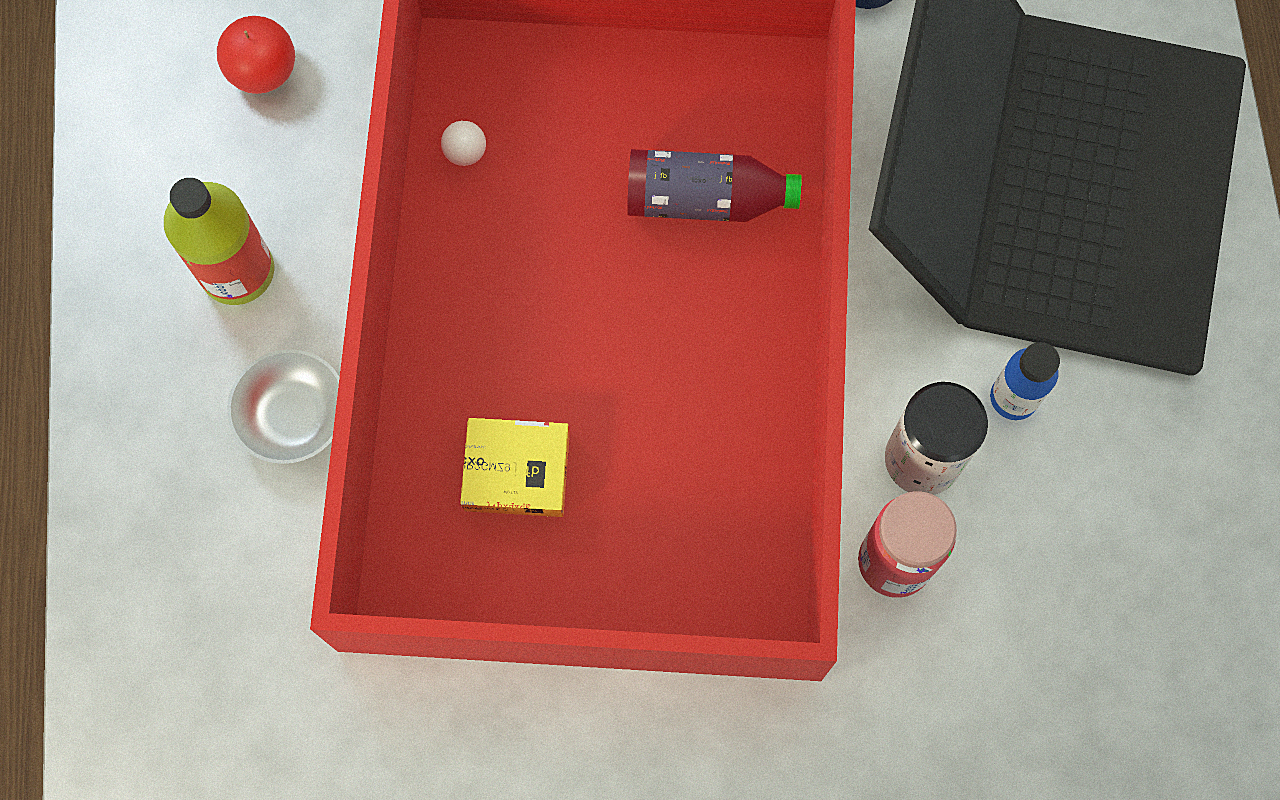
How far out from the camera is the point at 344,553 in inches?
52.86

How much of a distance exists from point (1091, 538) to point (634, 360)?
416 millimetres

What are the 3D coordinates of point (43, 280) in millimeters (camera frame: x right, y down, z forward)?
(-850, -170, 2421)

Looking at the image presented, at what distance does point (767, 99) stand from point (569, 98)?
0.18 m

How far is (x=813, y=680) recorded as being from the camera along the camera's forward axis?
139.4 cm

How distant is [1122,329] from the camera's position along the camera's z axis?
57.89 inches

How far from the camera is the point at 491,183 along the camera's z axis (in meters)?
1.52

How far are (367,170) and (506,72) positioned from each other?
0.707 ft

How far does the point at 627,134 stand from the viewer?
1535 mm

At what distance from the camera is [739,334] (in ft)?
4.86

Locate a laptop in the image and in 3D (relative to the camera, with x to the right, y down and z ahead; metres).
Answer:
(1061, 180), at (0.374, -0.195, 1.509)

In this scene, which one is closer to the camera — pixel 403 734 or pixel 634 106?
pixel 403 734

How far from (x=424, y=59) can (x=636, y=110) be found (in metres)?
0.20

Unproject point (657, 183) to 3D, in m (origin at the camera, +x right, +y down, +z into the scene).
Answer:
(0.015, -0.186, 1.460)

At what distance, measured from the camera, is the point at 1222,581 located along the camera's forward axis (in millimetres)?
1419

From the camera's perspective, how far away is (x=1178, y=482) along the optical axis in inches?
56.84

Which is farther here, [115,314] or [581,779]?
[115,314]
